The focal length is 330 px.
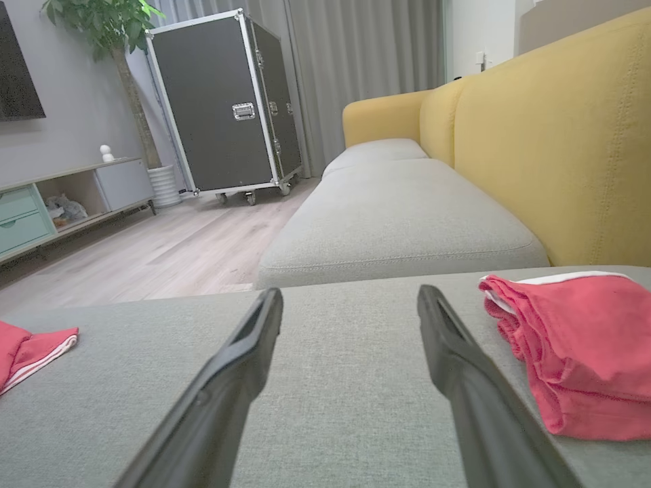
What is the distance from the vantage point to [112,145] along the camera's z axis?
3048 mm

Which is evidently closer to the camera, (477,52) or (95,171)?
(477,52)

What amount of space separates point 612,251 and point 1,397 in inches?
30.79

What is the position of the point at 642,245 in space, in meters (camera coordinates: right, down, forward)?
(0.477, 0.001, 0.464)

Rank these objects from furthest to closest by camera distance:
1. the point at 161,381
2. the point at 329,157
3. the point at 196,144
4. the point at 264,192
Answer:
the point at 329,157 > the point at 264,192 > the point at 196,144 > the point at 161,381

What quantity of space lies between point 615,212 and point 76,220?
2.92m

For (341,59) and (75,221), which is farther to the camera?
(341,59)

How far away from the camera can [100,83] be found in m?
3.00

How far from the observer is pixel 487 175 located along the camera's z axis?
972mm

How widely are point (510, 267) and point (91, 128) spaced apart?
3.34m

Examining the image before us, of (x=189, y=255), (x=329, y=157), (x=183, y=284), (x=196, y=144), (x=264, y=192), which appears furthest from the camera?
(x=329, y=157)

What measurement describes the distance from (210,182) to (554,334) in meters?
2.83

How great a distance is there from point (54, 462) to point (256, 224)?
79.93 inches

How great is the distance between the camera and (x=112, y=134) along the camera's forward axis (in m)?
3.05

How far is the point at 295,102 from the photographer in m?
3.50

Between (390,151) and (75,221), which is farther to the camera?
(75,221)

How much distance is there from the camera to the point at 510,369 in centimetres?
23.6

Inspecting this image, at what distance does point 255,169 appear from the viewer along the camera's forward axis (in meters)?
2.68

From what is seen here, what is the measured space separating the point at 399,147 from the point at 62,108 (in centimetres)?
251.1

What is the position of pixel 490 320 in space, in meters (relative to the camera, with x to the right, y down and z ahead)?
(0.156, 0.073, 0.302)

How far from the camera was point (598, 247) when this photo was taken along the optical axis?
496 millimetres

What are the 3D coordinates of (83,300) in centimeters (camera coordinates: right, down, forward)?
(-105.8, 25.0, 149.0)

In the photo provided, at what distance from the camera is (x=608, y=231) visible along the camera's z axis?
48.1cm
